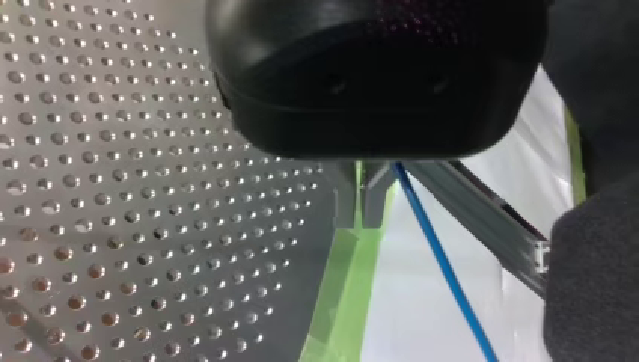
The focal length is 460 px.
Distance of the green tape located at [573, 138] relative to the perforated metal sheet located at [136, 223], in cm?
about 81.2 cm
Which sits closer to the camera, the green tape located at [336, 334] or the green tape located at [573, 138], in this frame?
the green tape located at [336, 334]
